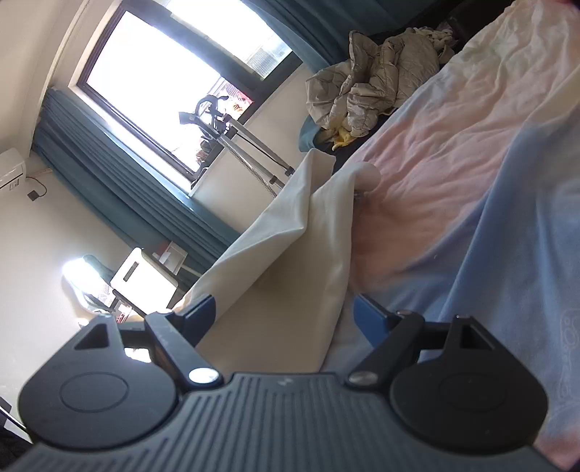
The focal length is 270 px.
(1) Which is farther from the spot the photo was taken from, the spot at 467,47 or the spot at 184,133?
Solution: the spot at 184,133
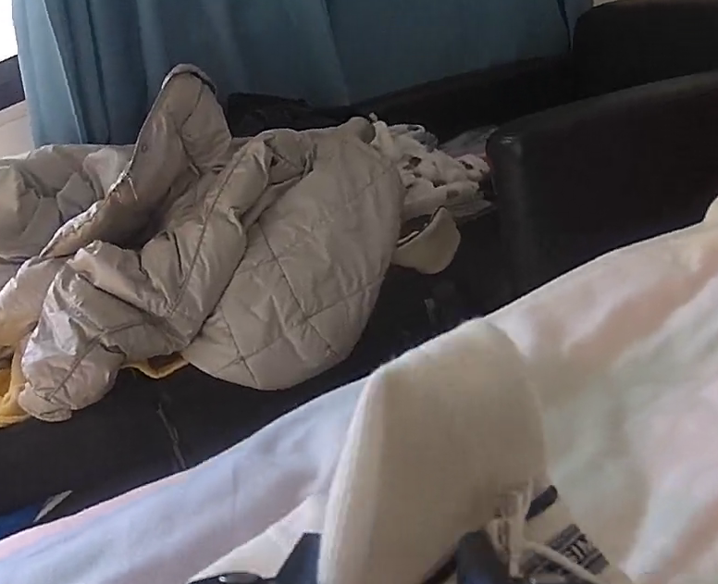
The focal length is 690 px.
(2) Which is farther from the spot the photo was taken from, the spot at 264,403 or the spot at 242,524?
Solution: the spot at 264,403
